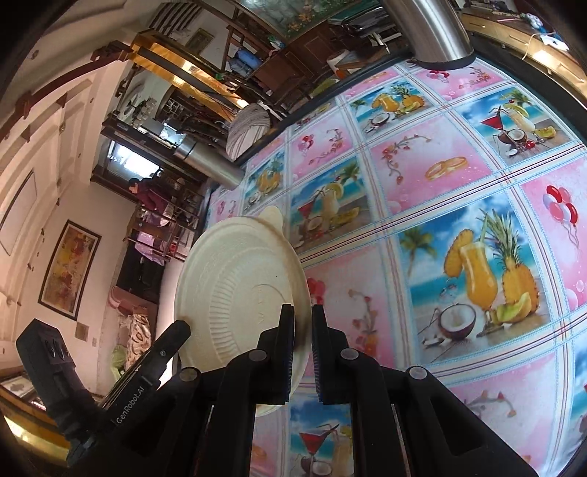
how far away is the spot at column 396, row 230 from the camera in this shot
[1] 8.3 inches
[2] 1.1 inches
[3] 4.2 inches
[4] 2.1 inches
[1] 8.3 inches
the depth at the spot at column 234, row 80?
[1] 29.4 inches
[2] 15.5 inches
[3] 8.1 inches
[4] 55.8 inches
[4] 55.8 inches
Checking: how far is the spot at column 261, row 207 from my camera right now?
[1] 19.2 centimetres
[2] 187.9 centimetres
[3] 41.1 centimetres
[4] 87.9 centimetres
[3] 41.1 centimetres
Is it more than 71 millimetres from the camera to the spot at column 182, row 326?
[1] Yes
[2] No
[1] Yes
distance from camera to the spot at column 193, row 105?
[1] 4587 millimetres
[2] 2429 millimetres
[1] 4587 millimetres
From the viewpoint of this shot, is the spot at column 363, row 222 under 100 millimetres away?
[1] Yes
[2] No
[2] No
